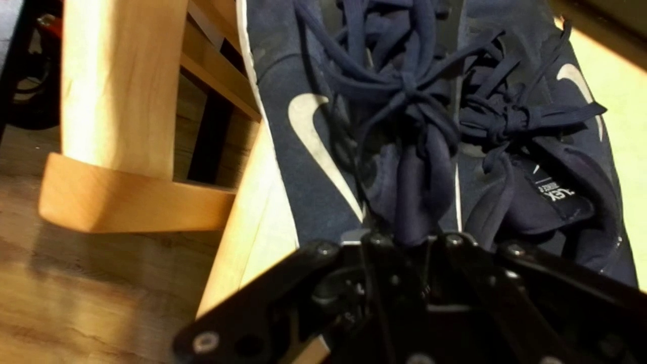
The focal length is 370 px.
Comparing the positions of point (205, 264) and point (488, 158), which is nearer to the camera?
point (488, 158)

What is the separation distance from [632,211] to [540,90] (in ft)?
0.429

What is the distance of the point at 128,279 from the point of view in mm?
1195

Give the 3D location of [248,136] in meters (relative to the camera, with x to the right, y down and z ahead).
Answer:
(-0.233, -0.138, 1.104)

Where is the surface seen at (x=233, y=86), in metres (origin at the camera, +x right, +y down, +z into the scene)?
(-0.079, -0.081, 0.312)

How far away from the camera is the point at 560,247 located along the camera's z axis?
0.205 metres

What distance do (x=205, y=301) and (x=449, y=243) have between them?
0.650ft

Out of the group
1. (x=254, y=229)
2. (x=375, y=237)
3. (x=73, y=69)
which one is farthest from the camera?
(x=254, y=229)

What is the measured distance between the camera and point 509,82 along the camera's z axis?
0.708ft

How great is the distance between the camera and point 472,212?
0.642 ft

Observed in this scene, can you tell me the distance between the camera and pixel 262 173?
0.875ft

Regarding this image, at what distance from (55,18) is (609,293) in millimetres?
460

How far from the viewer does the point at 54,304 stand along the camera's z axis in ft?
3.934

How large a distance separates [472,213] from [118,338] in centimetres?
134.5

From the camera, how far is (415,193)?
0.141 m

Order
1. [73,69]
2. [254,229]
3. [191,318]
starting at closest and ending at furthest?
[73,69] → [254,229] → [191,318]

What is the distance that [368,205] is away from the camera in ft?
0.525

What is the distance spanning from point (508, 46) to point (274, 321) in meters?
0.209

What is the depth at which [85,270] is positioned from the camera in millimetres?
1197

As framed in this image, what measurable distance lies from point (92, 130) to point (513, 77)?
224mm

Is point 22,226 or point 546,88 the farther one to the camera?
point 22,226

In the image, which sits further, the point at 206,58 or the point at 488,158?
the point at 206,58

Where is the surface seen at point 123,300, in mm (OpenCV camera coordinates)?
(-655, 379, 1197)
